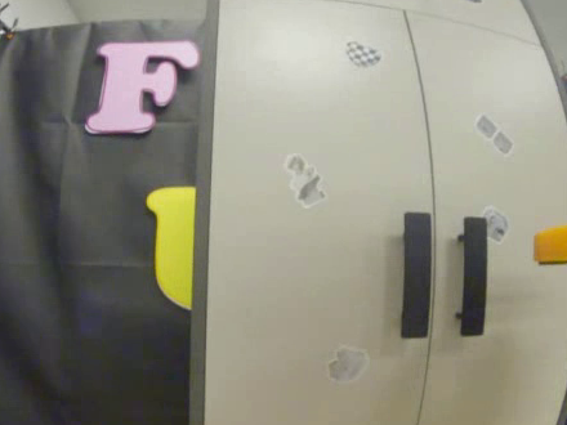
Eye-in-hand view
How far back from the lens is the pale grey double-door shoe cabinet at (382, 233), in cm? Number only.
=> 50.0
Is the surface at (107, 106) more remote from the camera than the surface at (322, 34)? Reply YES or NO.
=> YES
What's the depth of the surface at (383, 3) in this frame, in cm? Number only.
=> 57.9
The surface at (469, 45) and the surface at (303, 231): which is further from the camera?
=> surface at (469, 45)
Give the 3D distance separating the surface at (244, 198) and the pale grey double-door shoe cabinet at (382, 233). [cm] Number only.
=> 17.5
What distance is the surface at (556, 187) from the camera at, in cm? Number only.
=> 54.7
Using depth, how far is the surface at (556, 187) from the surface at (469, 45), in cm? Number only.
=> 28.6
